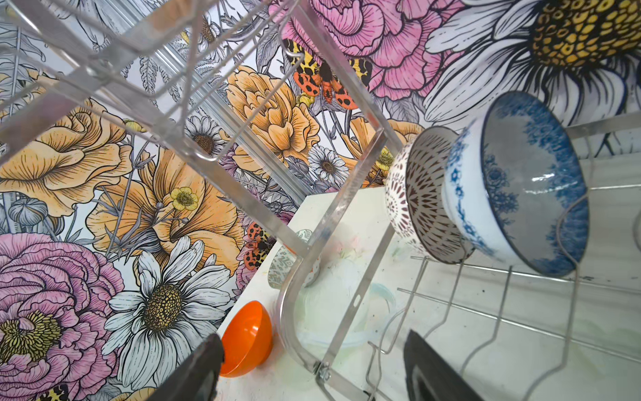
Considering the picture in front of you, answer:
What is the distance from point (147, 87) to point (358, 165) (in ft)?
1.94

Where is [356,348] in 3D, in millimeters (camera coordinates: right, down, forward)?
(44, 172, 280)

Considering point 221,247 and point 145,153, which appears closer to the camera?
point 145,153

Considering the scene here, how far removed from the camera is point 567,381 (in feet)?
0.52

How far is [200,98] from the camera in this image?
60.6 cm

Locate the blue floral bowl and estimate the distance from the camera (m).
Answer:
[517, 184], 0.206 m

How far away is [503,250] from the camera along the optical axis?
0.14 m

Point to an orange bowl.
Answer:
(247, 338)

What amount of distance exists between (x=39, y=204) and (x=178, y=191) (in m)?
0.24

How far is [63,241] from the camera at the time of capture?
457mm

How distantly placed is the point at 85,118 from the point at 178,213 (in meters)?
0.26

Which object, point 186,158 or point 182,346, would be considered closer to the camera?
point 186,158

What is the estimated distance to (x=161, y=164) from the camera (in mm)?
559

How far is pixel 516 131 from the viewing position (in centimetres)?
19.2

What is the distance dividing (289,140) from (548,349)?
0.55 meters

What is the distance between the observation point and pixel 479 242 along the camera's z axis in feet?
0.50

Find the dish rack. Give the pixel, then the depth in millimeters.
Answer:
[337,209], 219 millimeters

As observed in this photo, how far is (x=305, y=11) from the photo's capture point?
214mm

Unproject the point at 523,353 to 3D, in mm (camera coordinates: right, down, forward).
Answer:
(161, 113, 182)

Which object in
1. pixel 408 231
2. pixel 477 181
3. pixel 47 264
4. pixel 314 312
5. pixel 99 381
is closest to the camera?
pixel 477 181
